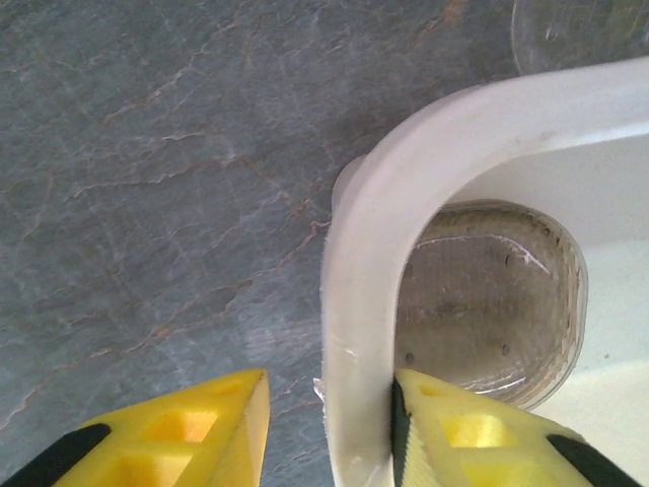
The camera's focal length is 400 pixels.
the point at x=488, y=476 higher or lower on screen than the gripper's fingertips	Lower
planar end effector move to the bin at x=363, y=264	Right by 0 inches / up by 1 inch
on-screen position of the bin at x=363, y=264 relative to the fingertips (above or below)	Above
